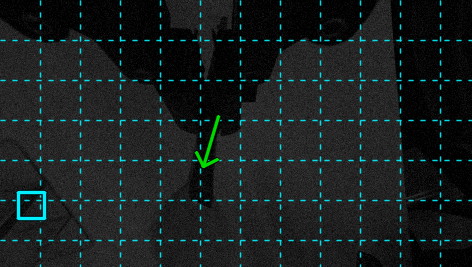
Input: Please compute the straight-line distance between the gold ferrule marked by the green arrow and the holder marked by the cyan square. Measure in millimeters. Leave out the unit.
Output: 193
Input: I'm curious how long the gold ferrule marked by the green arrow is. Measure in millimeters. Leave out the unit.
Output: 35
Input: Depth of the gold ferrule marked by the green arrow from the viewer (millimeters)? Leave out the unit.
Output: 85
